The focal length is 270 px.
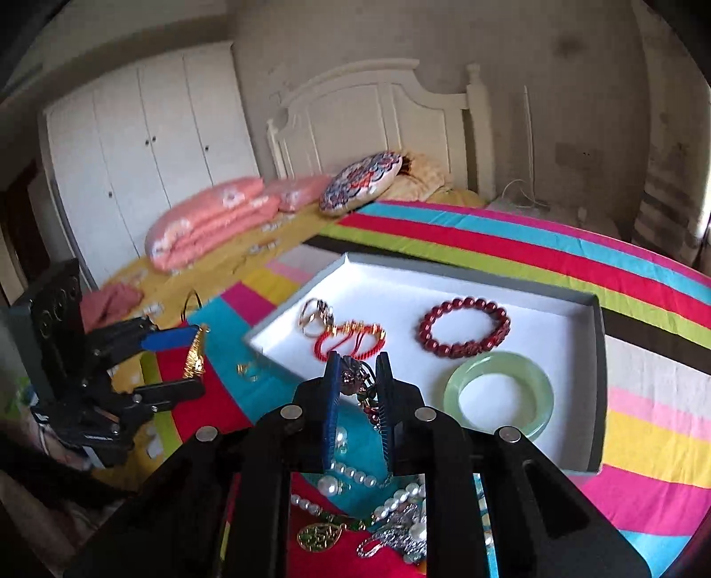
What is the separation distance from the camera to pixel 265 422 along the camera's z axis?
0.243 ft

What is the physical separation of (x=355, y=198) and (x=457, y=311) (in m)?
0.766

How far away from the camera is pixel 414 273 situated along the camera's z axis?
298 mm

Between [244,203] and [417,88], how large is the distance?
3.182 ft

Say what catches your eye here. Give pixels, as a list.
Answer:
- tray (596,355)

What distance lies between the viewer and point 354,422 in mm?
185

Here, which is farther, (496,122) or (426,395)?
(496,122)

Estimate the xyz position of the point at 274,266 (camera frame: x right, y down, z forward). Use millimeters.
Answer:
(-135, -47, 437)

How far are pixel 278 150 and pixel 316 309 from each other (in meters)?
1.922

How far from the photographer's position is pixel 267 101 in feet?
5.350

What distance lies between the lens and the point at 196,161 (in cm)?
177.0

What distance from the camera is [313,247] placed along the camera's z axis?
0.467 m

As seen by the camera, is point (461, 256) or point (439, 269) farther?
point (461, 256)

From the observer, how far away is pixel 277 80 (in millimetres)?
1453

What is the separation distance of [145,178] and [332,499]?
2343mm

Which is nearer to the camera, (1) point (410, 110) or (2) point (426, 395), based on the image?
(2) point (426, 395)

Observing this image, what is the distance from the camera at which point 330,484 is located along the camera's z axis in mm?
141

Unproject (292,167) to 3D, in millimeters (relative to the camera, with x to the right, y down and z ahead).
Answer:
(-469, -915, 1798)
